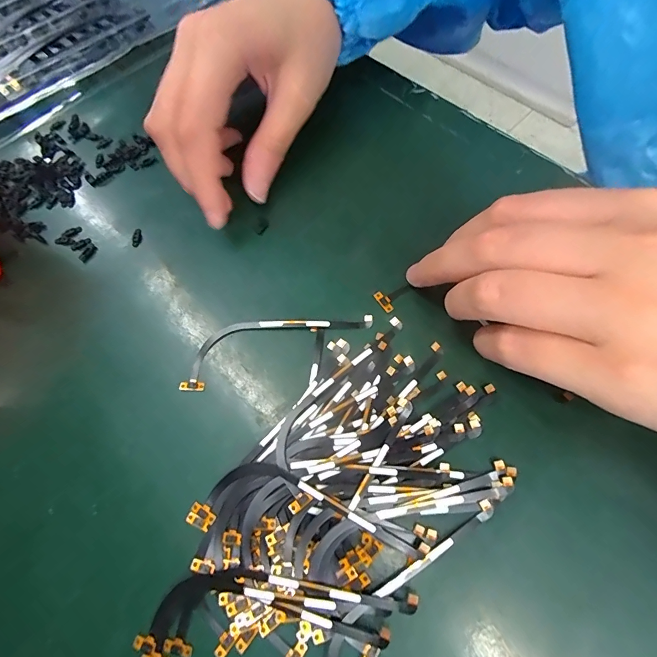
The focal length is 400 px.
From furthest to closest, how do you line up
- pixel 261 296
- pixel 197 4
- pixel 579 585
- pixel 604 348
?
pixel 197 4 > pixel 261 296 > pixel 579 585 > pixel 604 348

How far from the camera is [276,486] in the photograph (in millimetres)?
150

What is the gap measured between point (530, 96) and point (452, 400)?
1.304 m

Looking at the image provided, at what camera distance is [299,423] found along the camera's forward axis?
160mm

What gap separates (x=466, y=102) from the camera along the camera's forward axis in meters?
1.157

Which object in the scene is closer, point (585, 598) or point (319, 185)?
point (585, 598)

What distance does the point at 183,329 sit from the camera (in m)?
0.184

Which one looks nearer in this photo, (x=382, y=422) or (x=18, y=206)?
(x=382, y=422)

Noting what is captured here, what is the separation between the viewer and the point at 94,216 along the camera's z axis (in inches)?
8.46

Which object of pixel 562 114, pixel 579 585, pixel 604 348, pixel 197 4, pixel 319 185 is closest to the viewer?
pixel 604 348

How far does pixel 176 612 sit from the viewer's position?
0.461 ft

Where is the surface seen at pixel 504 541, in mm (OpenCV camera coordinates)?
(63, 76, 141)

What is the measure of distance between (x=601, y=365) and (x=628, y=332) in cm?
1.2

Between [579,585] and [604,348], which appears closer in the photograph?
[604,348]

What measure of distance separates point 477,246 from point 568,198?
33mm

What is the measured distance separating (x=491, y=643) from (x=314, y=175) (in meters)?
0.216

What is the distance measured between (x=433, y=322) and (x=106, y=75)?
259 mm

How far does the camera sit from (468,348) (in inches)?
6.60

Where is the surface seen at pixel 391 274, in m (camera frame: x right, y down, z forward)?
(0.030, -0.026, 0.187)

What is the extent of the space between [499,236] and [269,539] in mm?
134

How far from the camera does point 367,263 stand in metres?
0.191

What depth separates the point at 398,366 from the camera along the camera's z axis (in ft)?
0.552

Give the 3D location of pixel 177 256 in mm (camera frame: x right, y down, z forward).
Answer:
(-77, -36, 201)
